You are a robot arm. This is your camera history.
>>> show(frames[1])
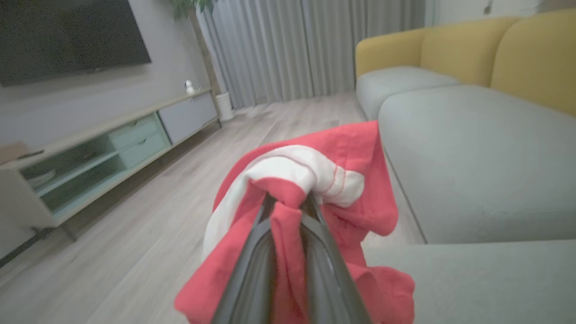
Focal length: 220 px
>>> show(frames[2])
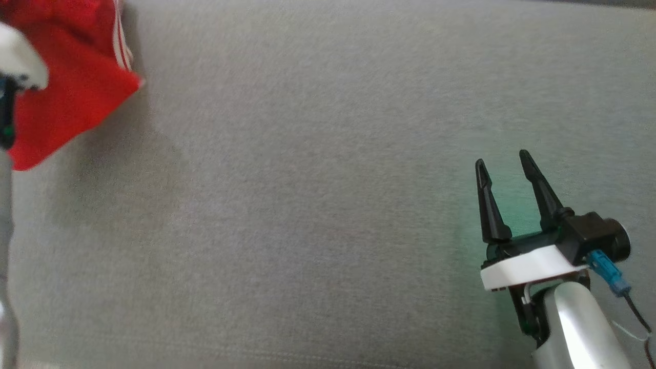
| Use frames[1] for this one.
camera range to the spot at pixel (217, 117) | 276cm. |
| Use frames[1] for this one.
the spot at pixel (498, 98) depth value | 92cm. |
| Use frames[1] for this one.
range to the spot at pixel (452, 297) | 28cm. |
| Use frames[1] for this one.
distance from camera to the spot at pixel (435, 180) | 62cm. |
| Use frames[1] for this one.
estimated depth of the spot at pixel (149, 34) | 221cm. |
